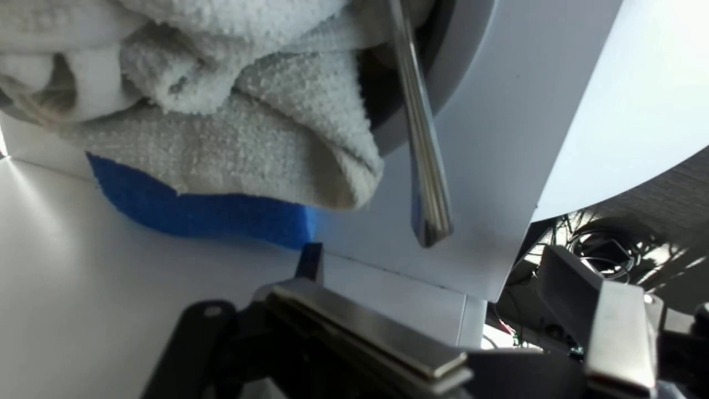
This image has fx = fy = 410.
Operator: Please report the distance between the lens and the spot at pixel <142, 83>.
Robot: 0.132m
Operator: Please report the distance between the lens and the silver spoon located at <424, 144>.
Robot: 0.137m
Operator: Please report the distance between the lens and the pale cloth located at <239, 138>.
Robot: 0.147m
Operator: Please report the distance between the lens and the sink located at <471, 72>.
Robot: 0.132m
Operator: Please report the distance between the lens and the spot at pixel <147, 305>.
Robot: 0.177m
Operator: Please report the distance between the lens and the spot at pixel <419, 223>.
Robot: 0.146m
